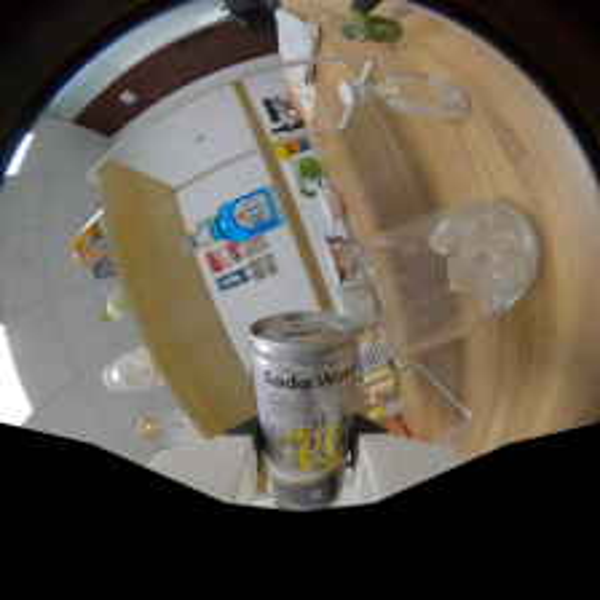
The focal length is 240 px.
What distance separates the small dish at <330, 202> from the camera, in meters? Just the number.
0.553
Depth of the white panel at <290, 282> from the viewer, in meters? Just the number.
2.034
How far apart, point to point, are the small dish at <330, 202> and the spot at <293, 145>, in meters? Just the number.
0.201
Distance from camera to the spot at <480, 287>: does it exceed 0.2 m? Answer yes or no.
no
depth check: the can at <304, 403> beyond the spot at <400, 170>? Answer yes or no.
no
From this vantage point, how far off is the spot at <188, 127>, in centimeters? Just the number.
167.2
